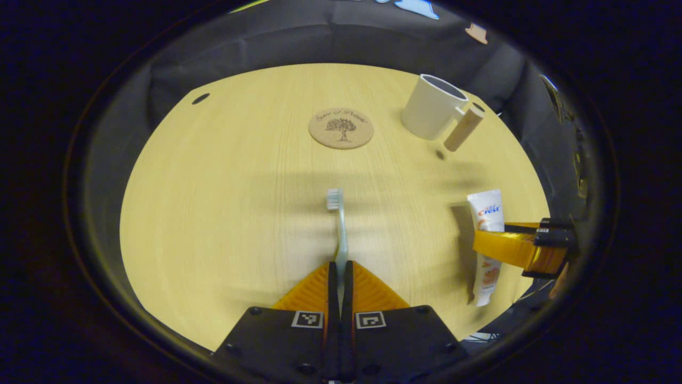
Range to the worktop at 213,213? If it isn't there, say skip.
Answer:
Around 15.6 cm.
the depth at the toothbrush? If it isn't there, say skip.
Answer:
14.7 cm, roughly.
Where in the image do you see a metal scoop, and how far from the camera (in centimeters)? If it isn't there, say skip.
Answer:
skip
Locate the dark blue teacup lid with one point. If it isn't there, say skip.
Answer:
skip
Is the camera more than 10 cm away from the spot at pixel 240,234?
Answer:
yes
